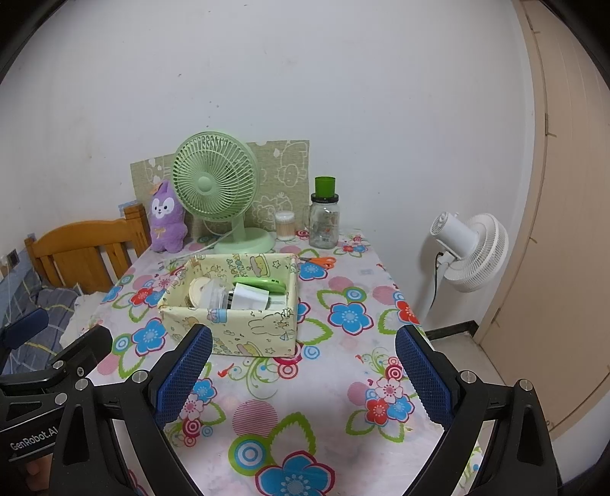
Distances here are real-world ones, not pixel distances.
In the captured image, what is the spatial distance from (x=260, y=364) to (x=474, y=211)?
3.184 feet

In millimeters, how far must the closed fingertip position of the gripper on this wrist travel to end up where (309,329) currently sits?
265

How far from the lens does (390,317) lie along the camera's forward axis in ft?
1.310

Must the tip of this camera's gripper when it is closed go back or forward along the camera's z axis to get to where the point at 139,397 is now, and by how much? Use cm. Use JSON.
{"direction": "back", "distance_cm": 7.5}

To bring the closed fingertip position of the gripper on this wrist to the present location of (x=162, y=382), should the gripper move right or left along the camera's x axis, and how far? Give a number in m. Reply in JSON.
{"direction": "left", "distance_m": 0.052}

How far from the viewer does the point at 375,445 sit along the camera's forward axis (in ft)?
0.676

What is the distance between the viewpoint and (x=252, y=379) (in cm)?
29.7

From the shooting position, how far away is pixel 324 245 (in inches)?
24.67

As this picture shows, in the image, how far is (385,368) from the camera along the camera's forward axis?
306 millimetres

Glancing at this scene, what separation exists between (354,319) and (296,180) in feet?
1.508

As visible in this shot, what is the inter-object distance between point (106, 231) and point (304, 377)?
0.847 meters

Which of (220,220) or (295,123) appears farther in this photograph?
(295,123)

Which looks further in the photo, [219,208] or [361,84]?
[361,84]

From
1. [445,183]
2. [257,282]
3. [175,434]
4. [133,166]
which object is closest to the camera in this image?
[175,434]

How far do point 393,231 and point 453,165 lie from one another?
351mm

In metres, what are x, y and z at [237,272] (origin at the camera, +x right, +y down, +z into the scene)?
(-0.121, 0.020, 0.420)

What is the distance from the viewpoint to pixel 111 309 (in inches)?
15.84

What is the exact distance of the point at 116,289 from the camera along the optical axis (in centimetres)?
46.9

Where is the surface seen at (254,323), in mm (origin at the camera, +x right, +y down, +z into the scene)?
(-62, 78, 285)

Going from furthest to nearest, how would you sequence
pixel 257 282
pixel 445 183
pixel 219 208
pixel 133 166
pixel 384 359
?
pixel 445 183, pixel 133 166, pixel 219 208, pixel 257 282, pixel 384 359

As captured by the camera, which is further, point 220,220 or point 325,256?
point 325,256

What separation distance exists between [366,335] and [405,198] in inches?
21.89

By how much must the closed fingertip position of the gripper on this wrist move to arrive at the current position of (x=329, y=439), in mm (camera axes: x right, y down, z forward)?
(30, 175, 90)

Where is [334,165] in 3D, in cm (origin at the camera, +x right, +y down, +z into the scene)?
(9.5, -29.1, 66.8)

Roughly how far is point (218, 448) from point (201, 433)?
3.1 centimetres

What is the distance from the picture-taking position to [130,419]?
44 millimetres

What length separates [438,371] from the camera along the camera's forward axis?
7.0 centimetres
